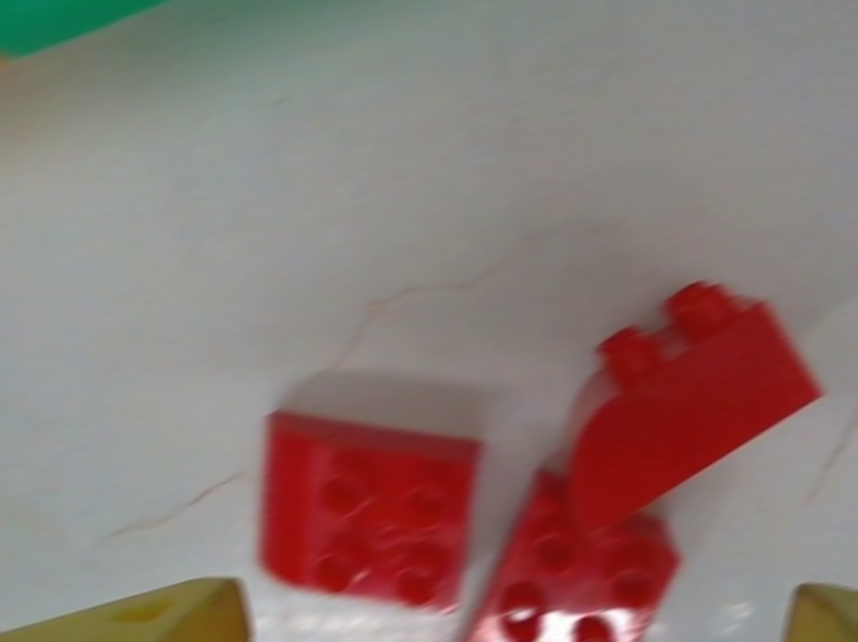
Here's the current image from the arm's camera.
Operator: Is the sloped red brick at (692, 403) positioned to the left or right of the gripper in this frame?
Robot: right
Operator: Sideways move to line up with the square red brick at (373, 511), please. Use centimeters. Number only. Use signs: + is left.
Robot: 2.8
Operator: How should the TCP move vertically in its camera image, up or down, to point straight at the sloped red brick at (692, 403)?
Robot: up
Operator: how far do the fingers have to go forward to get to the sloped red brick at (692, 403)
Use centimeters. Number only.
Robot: 3.5
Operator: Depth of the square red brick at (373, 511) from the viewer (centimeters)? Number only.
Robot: 13.5
